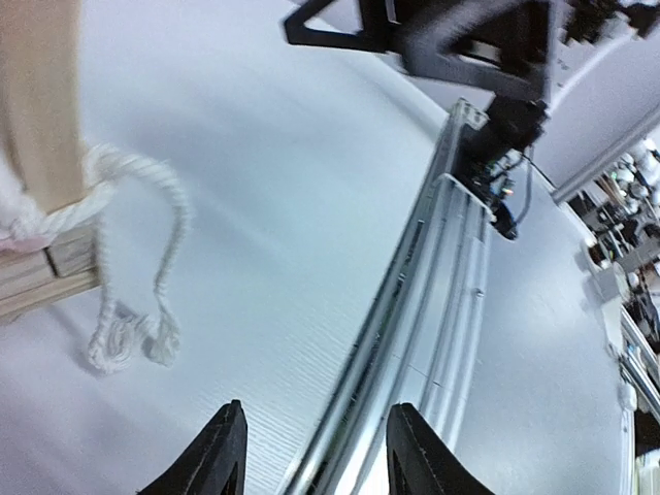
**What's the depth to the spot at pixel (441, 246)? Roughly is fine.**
37 centimetres

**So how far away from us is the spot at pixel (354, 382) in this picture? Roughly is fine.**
25 centimetres

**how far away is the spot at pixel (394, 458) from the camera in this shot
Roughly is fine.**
9 centimetres

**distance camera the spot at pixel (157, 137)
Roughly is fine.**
28 centimetres

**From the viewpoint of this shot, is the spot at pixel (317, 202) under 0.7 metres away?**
yep

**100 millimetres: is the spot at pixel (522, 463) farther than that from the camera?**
yep

